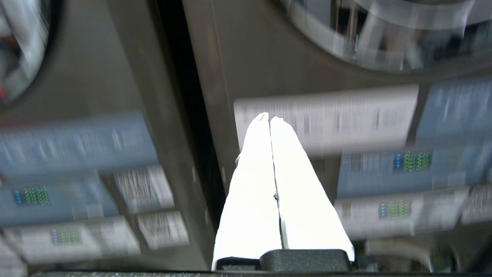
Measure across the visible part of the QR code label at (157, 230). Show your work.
Actual size ≈ 9.5 cm
Edge pixels: (142, 233), (185, 226)
Size in the image = √((185 − 142)² + (233 − 226)²) = 44 px
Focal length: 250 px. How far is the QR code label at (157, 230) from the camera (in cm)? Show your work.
Distance = focal length × actual size ÷ size in the image = 250 × 9.5 ÷ 44 = 54.0 cm
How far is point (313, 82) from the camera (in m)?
0.370
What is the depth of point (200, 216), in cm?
55.9
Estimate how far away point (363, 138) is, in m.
0.419
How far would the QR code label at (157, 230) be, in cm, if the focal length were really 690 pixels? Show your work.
Distance = focal length × actual size ÷ size in the image = 690 × 9.5 ÷ 44 = 149.0 cm
